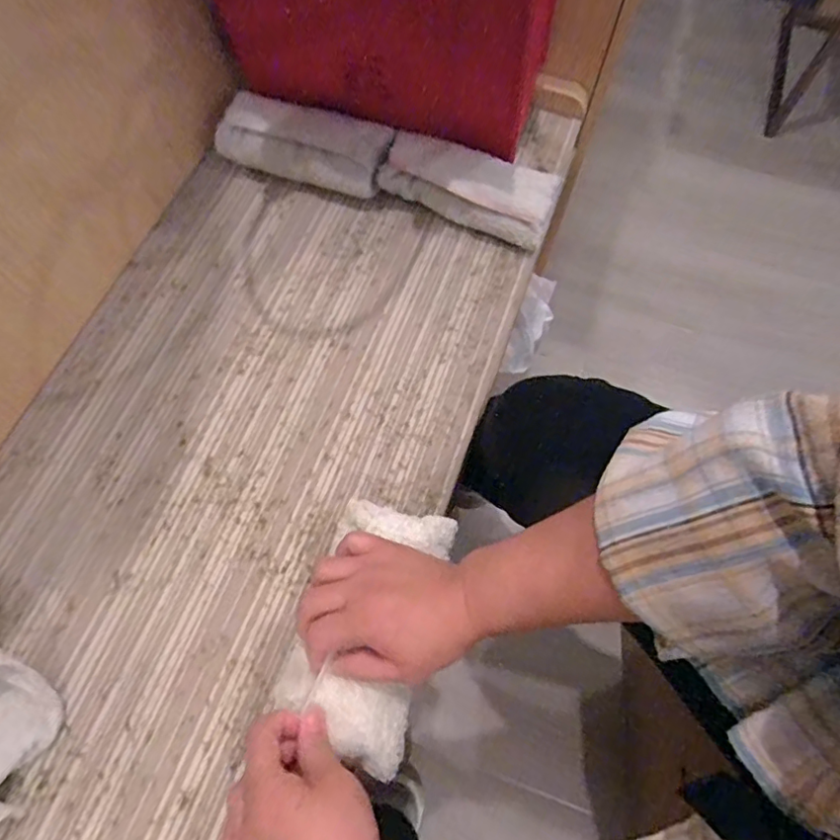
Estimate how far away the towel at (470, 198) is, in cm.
57.8
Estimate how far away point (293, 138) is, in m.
0.558
